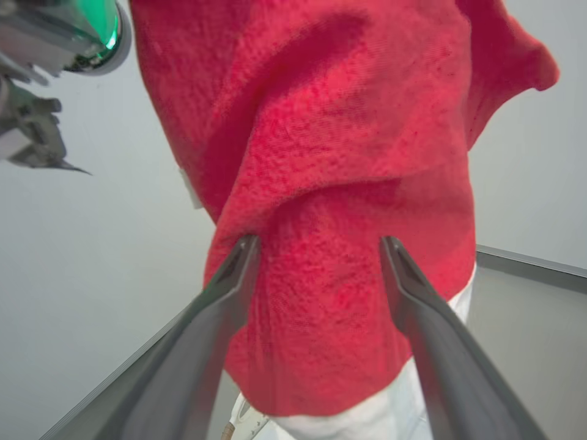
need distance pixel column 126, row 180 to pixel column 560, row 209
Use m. 0.757 metres.
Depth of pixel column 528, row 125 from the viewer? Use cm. 47.0 centimetres.
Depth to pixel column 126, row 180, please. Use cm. 50.3 centimetres.
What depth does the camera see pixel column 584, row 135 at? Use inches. 17.0 inches.
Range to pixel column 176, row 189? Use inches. 22.7 inches.
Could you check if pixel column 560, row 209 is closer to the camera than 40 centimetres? Nope.
